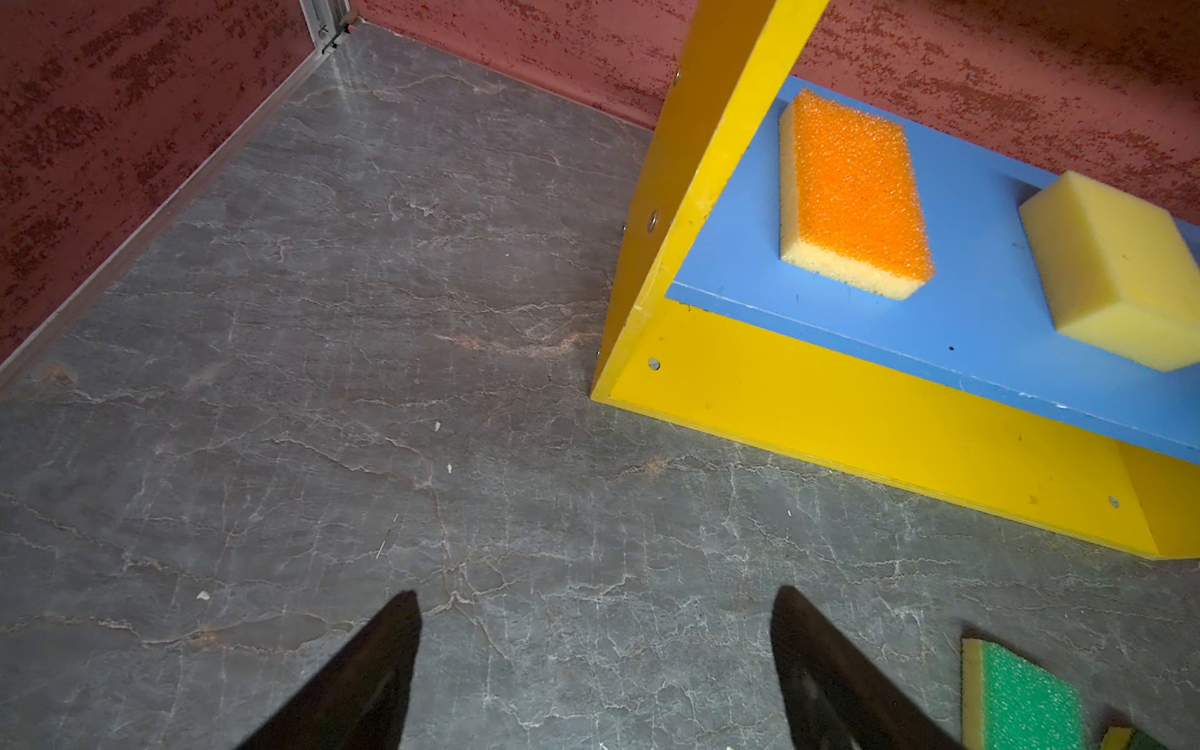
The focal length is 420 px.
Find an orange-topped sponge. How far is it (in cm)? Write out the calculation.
Pixel: (852, 222)
Edges: (780, 195), (917, 193)
Size in pixels = √((917 - 780)² + (195 - 193)²) = 137 px
Actual size ≈ 7.4 cm
Depth = focal length · actual size / size in pixels = 420 · 7.4 / 137 = 22.7 cm
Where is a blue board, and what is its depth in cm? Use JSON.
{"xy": [969, 334], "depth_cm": 22.4}
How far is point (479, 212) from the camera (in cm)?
37.5
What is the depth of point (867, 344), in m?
0.207
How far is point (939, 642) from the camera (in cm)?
30.1
